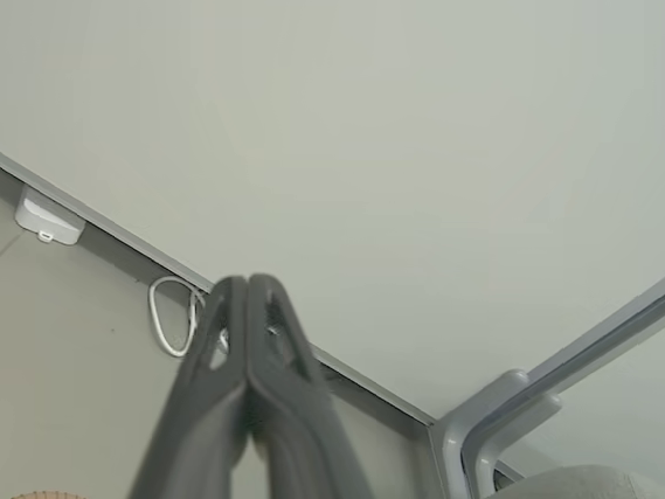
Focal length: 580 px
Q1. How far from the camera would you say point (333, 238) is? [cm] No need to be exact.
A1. Roughly 81 cm.

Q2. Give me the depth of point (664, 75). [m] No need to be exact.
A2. Estimated at 0.69 m.

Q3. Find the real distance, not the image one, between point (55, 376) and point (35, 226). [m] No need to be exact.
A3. Somewhere around 0.25 m.

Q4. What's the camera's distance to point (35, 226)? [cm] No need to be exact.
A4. That's 78 cm.

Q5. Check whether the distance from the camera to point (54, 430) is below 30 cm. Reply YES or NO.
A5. NO.

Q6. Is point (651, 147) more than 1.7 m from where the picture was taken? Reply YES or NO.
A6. NO.

